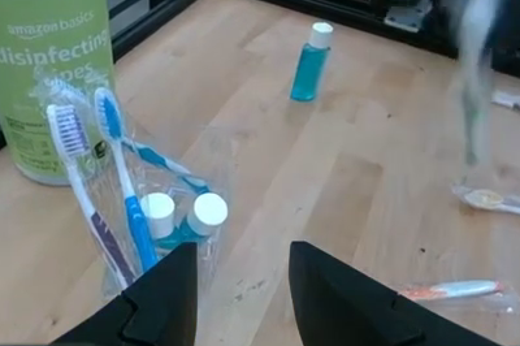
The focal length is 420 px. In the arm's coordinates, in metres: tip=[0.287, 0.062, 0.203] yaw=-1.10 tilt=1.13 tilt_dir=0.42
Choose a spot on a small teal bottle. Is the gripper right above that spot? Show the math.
Small teal bottle: pixel (312, 60)
Going straight down, the gripper lands: below the picture
Error right in the picture ≈ 0.127 m
Error up in the picture ≈ 0.364 m
Picture right, in the arm's axes = (cos(yaw), sin(yaw)) = (cos(-1.10), sin(-1.10)) = (0.454, -0.891)
Picture up, in the arm's axes = (-sin(yaw), cos(yaw)) = (0.891, 0.454)
Move = error right · picture right + error up · picture up = 0.127 · (0.454, -0.891) + 0.364 · (0.891, 0.454) = (0.382, 0.052) m
Target = tip + move = (0.287, 0.062) + (0.382, 0.052) = (0.669, 0.114) m
Length of the move = √(0.382² + 0.052²) = 0.386 m
Lined up (within 0.02 m)? 0.386 ≥ 0.02, so no
